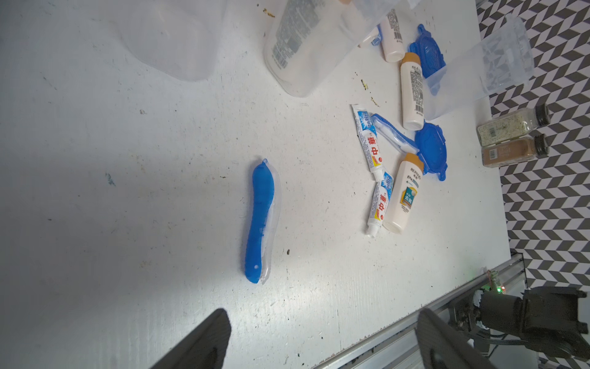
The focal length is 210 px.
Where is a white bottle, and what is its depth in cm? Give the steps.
Position in the image: (410, 69)
Endpoints: (410, 52), (414, 130)
Size in the image = sqrt((414 - 410)^2 + (130 - 52)^2) = 78 px
Real size ≈ 12.8 cm
Depth = focal length * real size / size in the image = 210 * 12.8 / 78 = 34.5 cm
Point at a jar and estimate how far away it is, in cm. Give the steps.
Position in the image: (515, 124)
Endpoints: (509, 113), (518, 137)
Size in the image = sqrt((518 - 509)^2 + (137 - 113)^2) = 26 px
Real size ≈ 5.4 cm
Depth = focal length * real size / size in the image = 210 * 5.4 / 26 = 43.6 cm
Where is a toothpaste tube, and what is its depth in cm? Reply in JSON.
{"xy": [365, 129], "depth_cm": 28.9}
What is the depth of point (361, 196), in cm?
28.5
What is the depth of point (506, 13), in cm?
57.9
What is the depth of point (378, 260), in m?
0.286
